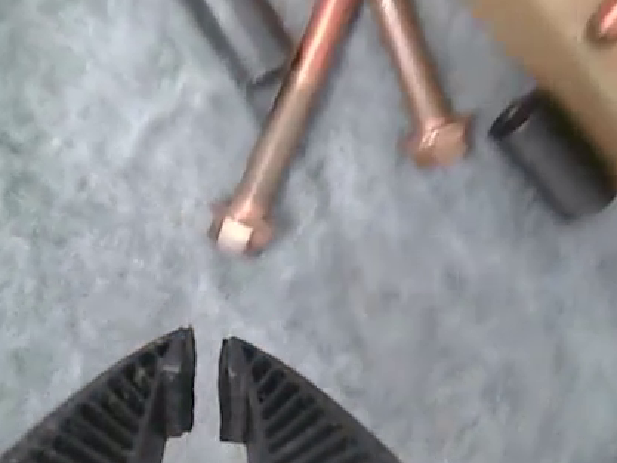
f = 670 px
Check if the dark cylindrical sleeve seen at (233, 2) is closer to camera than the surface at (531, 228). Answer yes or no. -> Yes
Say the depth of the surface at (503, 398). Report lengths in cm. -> About 20.8 cm.
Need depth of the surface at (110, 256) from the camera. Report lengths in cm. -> 17.8 cm or so.
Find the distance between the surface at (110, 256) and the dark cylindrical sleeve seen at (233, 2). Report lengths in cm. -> I get 7.4 cm.
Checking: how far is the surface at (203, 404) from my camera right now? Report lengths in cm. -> I'd estimate 19.1 cm.
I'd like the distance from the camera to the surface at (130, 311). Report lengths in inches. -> Close to 7.2 in.
